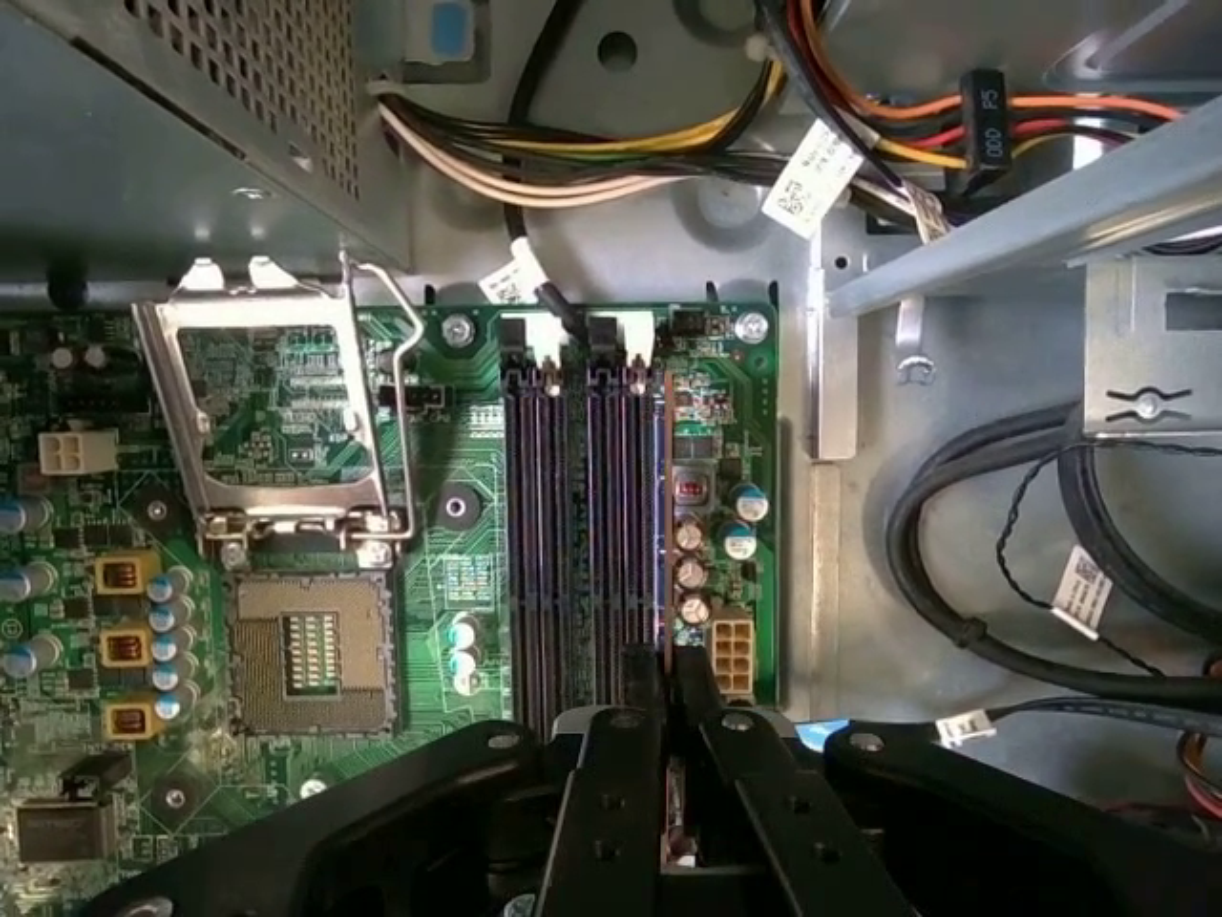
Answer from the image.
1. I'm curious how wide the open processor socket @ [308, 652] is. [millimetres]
about 40 millimetres
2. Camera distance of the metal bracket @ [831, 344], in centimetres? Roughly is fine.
about 19 centimetres
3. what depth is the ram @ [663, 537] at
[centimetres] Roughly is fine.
about 18 centimetres
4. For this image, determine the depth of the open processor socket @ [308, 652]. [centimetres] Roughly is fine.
about 19 centimetres
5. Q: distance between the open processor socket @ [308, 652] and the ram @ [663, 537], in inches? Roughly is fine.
about 4 inches
